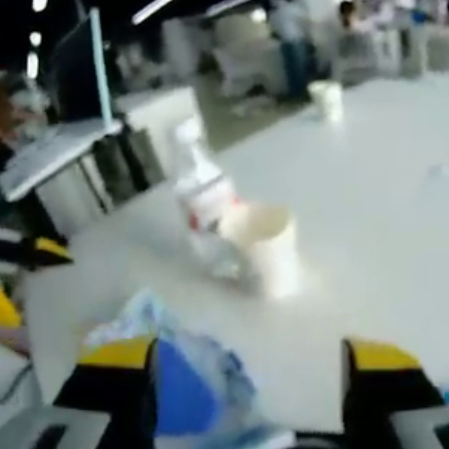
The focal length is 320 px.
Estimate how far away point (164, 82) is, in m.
4.311
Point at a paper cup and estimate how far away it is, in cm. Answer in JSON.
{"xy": [275, 236], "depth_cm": 26.1}
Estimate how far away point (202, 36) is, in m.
4.217
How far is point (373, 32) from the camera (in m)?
2.288
